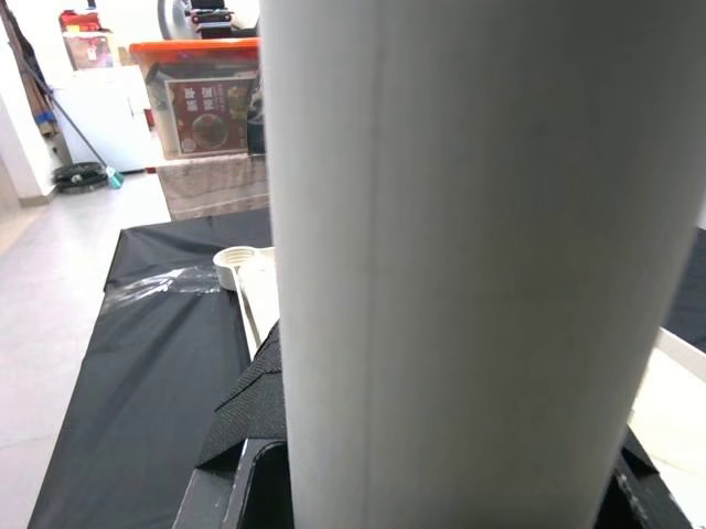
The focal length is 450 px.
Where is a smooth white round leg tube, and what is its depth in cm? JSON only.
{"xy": [489, 164], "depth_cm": 3.9}
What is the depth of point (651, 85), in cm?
3.7
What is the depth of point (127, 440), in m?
0.359
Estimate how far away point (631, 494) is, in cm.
6.1
